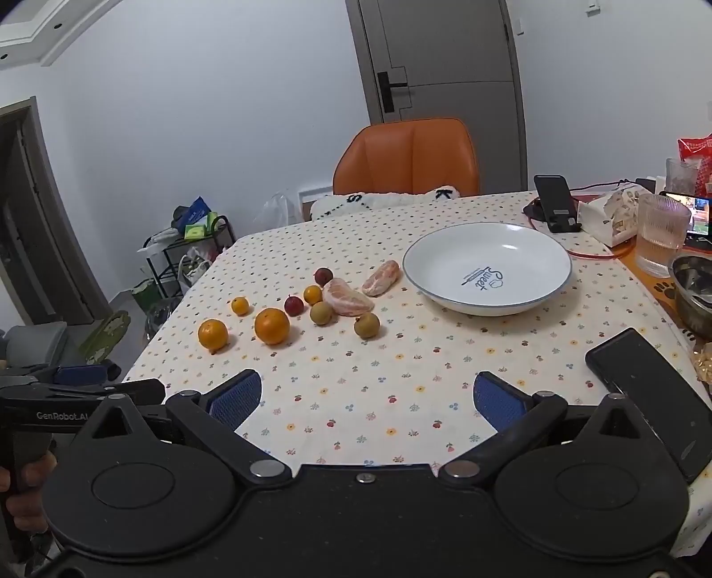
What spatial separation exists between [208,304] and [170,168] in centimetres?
190.7

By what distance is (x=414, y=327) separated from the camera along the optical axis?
36.1 centimetres

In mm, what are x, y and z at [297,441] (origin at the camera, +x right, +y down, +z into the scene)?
(-58, 127, 261)

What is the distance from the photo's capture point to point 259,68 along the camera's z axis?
4.984 ft

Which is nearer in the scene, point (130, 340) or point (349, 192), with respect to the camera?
point (349, 192)

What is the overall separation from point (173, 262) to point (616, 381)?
2.538 meters

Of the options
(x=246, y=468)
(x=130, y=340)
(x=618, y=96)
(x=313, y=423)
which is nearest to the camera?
(x=246, y=468)

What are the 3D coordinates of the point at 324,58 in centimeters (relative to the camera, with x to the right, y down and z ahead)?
(-23.2, -130.0, 149.9)

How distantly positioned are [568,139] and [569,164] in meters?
0.120

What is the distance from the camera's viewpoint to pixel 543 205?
0.502 m

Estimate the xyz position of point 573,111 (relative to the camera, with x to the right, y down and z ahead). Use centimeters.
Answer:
(89.6, -78.6, 106.6)

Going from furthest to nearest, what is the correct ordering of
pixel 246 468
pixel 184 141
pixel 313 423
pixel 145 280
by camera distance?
1. pixel 145 280
2. pixel 184 141
3. pixel 313 423
4. pixel 246 468

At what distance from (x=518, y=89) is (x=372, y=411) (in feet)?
6.480

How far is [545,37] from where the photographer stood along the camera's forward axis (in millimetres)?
1024

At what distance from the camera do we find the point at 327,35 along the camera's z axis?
1.416 metres

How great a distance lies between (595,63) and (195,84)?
208.7 centimetres

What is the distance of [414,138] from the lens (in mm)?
961

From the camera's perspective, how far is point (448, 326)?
0.351 metres

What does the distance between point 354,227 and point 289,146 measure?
1.411 metres

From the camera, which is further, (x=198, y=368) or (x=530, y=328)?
(x=198, y=368)

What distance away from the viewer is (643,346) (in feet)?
0.784

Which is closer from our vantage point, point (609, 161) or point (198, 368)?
point (198, 368)

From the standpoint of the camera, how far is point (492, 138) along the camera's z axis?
1690mm
